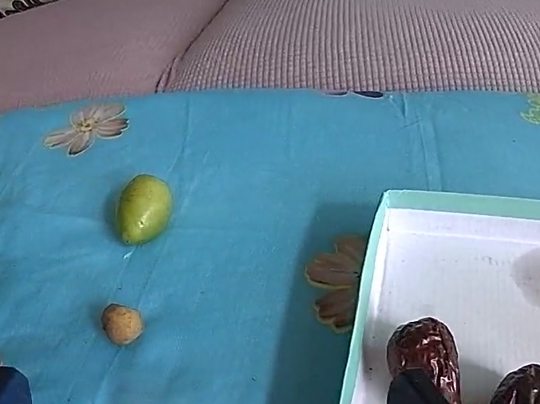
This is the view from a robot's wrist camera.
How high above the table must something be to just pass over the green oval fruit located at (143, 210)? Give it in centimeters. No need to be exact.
Its top is 3 centimetres up.

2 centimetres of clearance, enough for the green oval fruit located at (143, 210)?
Nope.

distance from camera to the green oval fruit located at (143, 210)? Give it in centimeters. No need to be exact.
31 centimetres, roughly.

